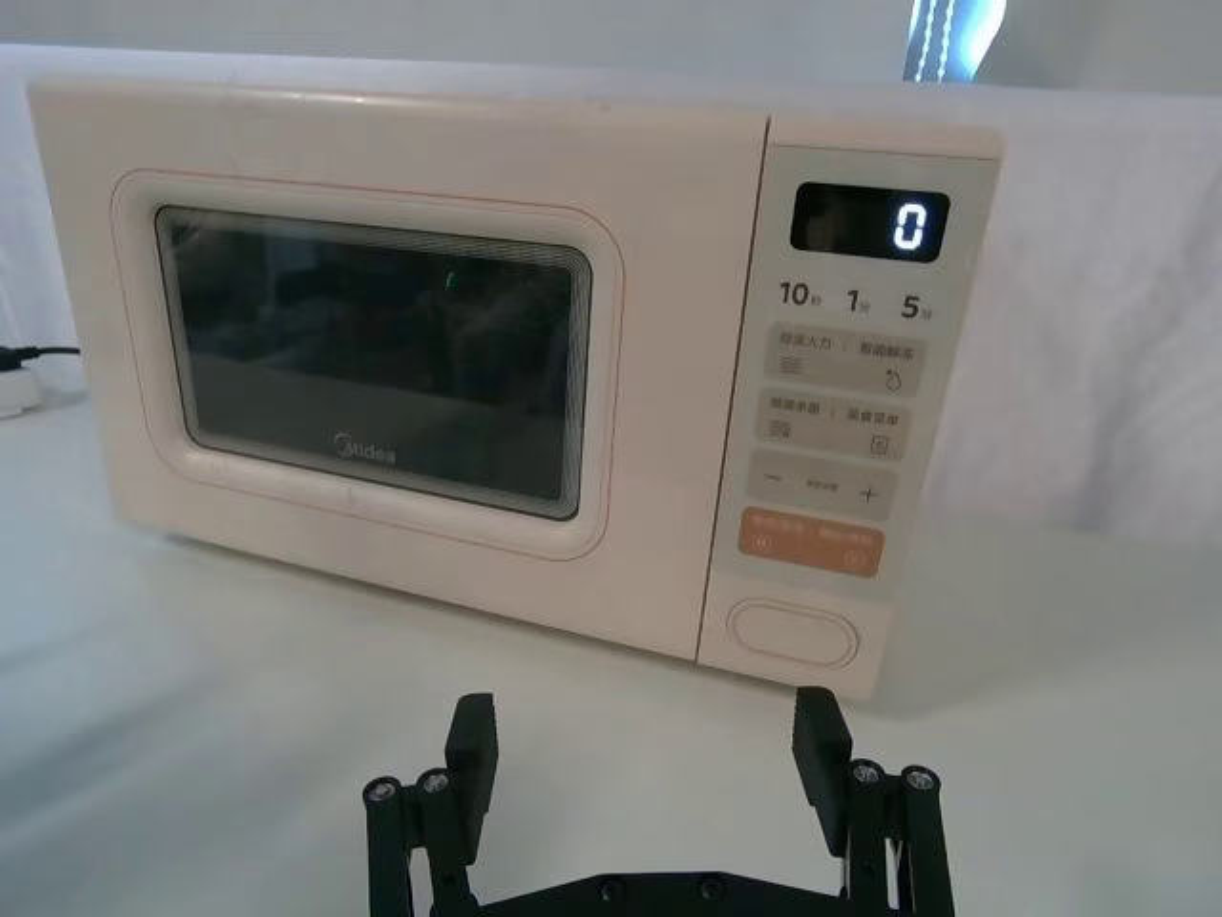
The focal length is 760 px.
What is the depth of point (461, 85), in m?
0.30
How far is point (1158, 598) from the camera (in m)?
0.47
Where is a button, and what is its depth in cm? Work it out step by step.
Position in the image: (804, 635)
Edge pixels: (729, 623), (855, 644)
Apparent size = sqrt((855 - 729)^2 + (644 - 623)^2) = 128 px
True size: about 5.5 cm
Depth = focal length * true size / apparent size = 760 * 5.5 / 128 = 32.7 cm
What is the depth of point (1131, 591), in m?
0.48
